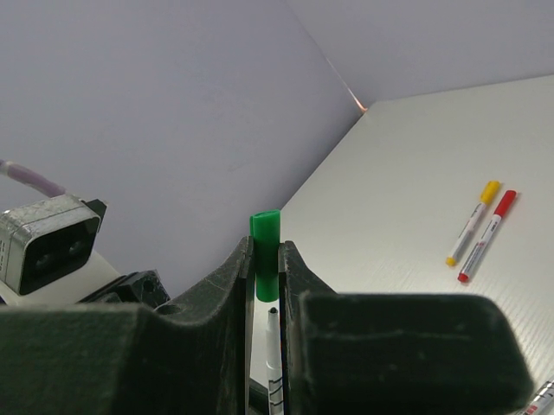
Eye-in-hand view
Find the distance between the dark green cap @ (266,253) and the camera.
0.143 m
The point at (141,100) — depth?
0.690 m
i need the depth for the point at (28,59)
0.593 m
Let me know the depth of the point at (341,271).
0.544 m
